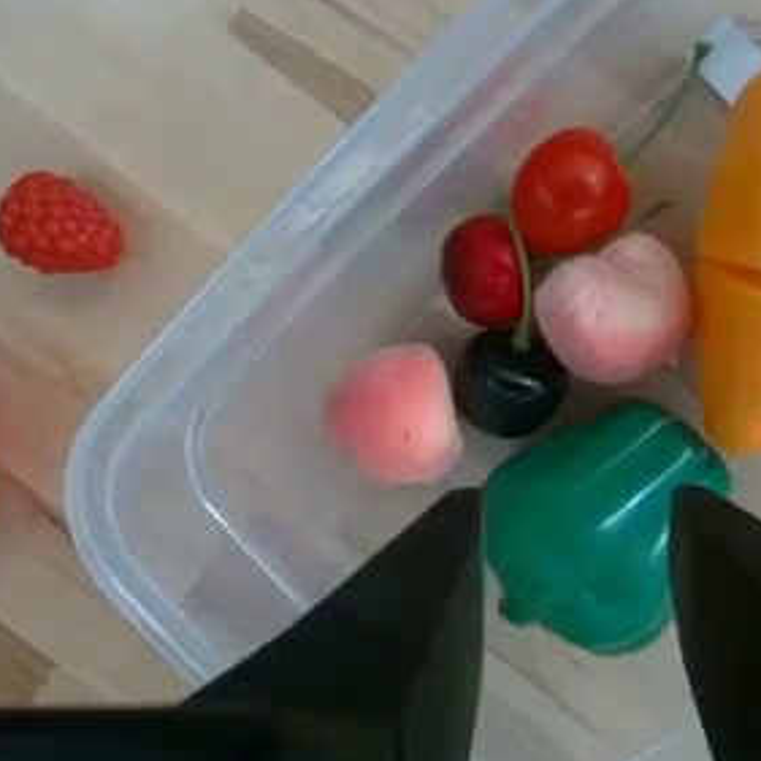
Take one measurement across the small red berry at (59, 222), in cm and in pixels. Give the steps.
Real span ≈ 2.3 cm
Endpoints: (59, 174), (59, 272)
Apparent span = 272 - 174 = 98 px
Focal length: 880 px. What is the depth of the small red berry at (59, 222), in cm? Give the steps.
Distance from the camera = focal length * real span / apparent span = 880 * 2.3 / 98 = 20.7 cm
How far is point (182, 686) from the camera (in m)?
0.253
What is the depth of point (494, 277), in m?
0.185
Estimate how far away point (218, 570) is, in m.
0.242
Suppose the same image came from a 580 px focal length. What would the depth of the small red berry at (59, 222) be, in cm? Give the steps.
Distance from the camera = focal length * real span / apparent span = 580 * 2.3 / 98 = 13.6 cm
